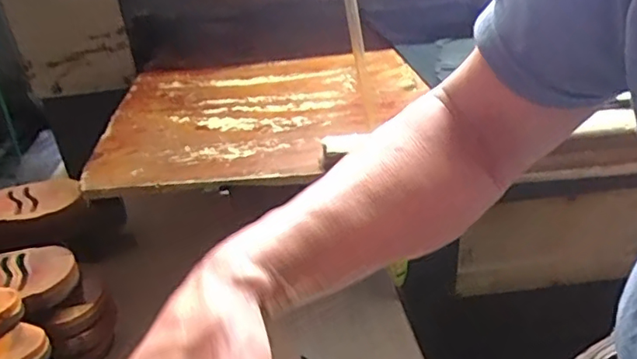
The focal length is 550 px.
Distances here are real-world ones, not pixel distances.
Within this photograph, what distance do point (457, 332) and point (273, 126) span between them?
0.725 meters

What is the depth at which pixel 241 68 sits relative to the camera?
84.1 cm

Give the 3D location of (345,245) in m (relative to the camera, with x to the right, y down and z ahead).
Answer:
(0.015, 0.038, 0.317)

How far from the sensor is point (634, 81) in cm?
26.5

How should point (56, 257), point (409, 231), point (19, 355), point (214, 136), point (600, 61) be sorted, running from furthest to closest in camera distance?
point (214, 136), point (56, 257), point (19, 355), point (409, 231), point (600, 61)

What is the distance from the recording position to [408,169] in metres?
0.337

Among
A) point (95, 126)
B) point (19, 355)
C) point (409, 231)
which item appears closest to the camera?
point (409, 231)

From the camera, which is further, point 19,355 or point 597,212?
point 597,212

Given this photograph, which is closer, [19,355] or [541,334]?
[19,355]

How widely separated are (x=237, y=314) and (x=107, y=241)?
59.2 cm

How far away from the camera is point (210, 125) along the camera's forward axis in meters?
0.704

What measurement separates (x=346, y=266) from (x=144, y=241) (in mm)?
562

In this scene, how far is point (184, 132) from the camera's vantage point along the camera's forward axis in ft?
2.248

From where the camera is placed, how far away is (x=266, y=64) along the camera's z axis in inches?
33.26

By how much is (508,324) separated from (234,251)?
1068mm

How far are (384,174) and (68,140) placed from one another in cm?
100.3

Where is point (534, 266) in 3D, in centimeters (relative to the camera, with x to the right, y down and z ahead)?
(46.8, 18.9, 119.4)

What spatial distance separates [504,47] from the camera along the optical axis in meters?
0.313

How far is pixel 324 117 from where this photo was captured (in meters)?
0.699

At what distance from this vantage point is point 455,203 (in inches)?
13.88

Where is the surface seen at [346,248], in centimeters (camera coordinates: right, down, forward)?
(1.6, 4.0, 31.8)

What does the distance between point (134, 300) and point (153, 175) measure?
34.5 centimetres

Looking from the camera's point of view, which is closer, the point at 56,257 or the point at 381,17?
the point at 56,257
